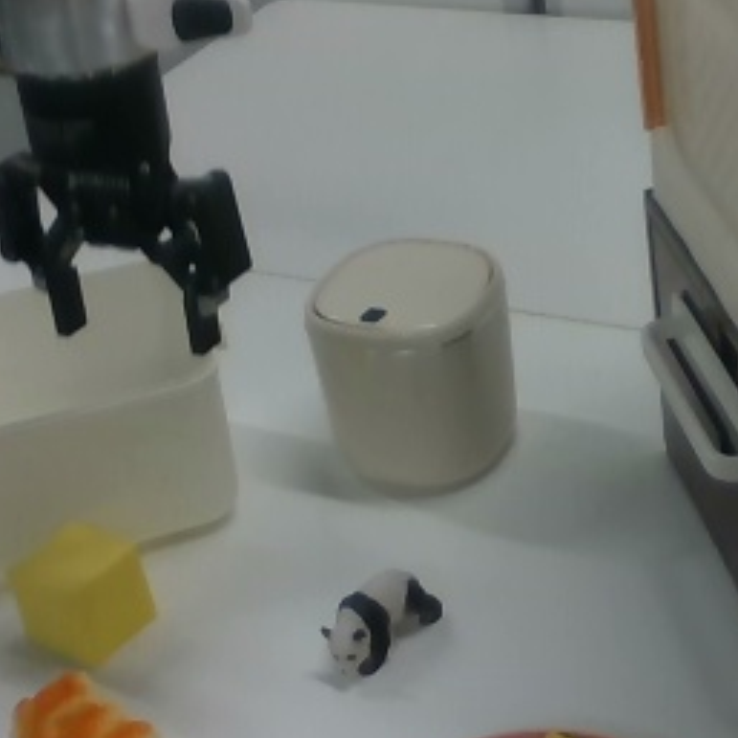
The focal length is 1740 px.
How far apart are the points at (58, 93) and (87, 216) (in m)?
0.085
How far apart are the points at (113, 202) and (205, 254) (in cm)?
5.7
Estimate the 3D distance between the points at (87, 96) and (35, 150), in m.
0.050
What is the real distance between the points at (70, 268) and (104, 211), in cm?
7.7
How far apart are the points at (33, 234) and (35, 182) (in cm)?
4.5
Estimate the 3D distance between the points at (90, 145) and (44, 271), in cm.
11.1
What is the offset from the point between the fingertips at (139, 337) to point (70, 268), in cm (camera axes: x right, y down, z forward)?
-4.1, -4.0, 0.5
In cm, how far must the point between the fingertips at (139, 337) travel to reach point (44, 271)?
6.5
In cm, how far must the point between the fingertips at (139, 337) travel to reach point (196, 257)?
6.8
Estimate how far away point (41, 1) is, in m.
0.865
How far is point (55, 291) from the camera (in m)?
0.996
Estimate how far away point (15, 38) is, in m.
0.881
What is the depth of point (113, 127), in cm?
90.7
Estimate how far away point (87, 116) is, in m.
0.900
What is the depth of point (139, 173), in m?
0.931
